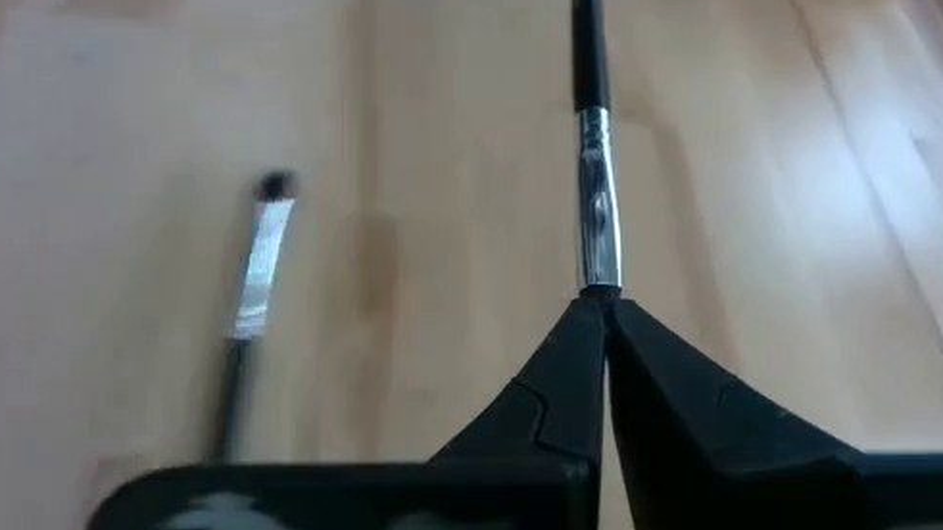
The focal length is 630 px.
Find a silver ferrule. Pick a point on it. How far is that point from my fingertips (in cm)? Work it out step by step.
Where the fingertips would meet: pixel (615, 330), depth ~ 10.9 cm
Silver ferrule: pixel (271, 210), depth ~ 17.7 cm
Forward = object depth - fingertip depth = 17.7 - 10.9 = 6.8 cm
Right of the fingertips ~ -9.1 cm
Down from the fingertips ~ -2.2 cm
Total distance = sqrt(forward**2 + right**2 + down**2) = sqrt(6.8**2 + (-9.1)**2 + (-2.2)**2) = 11.6 cm
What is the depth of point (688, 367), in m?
0.078
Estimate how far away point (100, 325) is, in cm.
15.0
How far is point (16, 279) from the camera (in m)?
0.148
